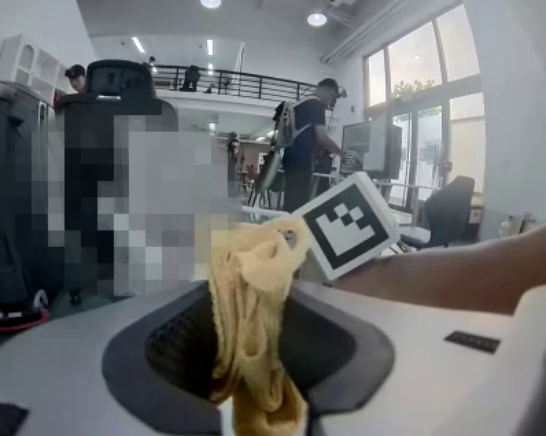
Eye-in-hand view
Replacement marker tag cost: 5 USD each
Is the distance from the camera to the spot at x=257, y=2 smaller than the distance from the camera to the spot at x=334, y=30? Yep
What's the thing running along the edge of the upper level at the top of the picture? A black metal railing.
Next, the distance between the spot at x=216, y=34 and the yellow cloth near x=255, y=339. Round it. 6.7 m
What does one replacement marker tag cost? 5 USD
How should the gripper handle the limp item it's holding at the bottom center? Keep a firm pinch on it and move slowly so the loose folds don't snag or slip out.
depth from camera for the spot at x=216, y=34
Round it. 4.2 m
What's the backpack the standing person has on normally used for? It's used for carrying belongings on your back.
Distance of the yellow cloth near x=255, y=339 from the lens? Round it. 0.1 m
